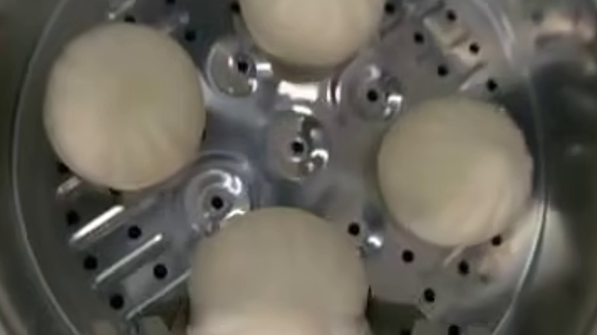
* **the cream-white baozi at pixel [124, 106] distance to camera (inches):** 9.1
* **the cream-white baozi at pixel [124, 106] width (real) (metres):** 0.068
